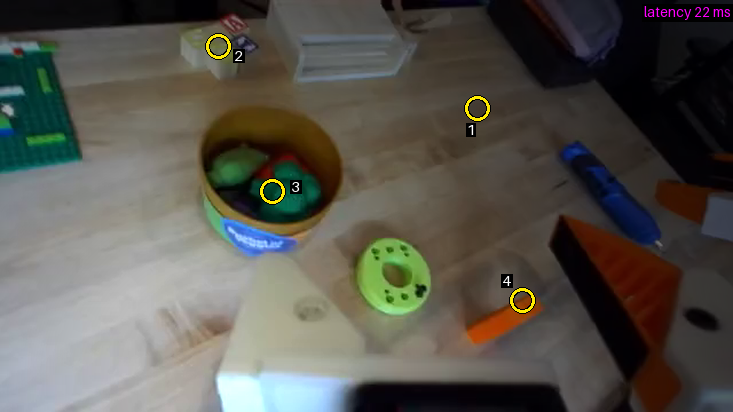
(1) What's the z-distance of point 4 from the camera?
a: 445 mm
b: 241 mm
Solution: a
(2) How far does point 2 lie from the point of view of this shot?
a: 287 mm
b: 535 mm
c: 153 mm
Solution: b
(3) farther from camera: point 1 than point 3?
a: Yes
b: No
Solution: a
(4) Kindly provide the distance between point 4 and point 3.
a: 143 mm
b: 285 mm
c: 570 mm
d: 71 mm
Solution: b
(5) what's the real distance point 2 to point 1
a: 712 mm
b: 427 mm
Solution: b
